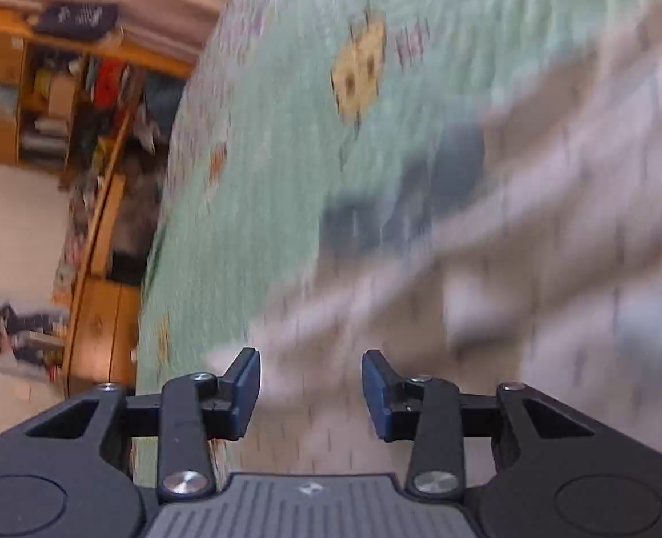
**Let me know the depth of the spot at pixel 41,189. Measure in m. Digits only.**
2.15

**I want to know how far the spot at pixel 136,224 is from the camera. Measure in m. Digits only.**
2.17

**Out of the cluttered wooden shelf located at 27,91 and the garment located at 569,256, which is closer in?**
garment

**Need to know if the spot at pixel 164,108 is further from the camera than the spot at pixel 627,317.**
yes

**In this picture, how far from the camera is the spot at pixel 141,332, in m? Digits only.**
0.94

